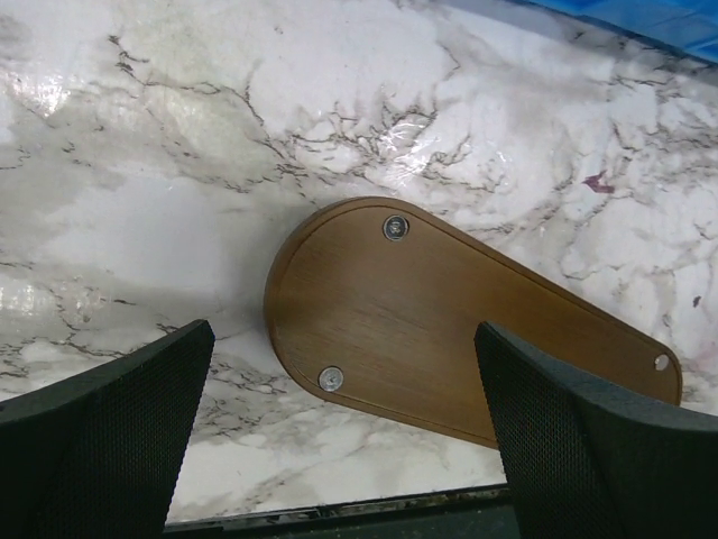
Depth reading at pixel (274, 72)? Use centimeters.
Answer:
19.6 centimeters
What's the distance to pixel (203, 125) from the camera position? Use centimeters.
Answer:
19.0 centimeters
Along the viewing direction, how far away is pixel (375, 396)? Use centimeters.
Answer:
21.9 centimeters
Q: distance between pixel (375, 396) and pixel (81, 400)? Use centimeters.
Answer:
15.3 centimeters
Tell me the depth offset from pixel (81, 400) to pixel (100, 240). Use centimeters.
Answer:
10.2 centimeters
